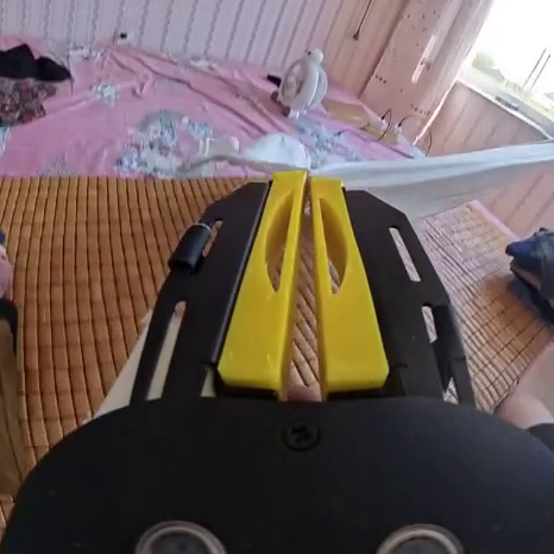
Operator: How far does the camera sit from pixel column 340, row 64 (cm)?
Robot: Close to 196.2 centimeters.
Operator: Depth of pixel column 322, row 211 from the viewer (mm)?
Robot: It's roughly 104 millimeters from the lens.
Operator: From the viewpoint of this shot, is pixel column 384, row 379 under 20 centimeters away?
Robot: yes
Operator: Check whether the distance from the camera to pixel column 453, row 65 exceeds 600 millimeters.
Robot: yes
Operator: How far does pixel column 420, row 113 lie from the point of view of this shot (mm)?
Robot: Somewhere near 1770 millimeters.
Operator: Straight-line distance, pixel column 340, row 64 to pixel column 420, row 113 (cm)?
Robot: Estimated: 68.9 centimeters.
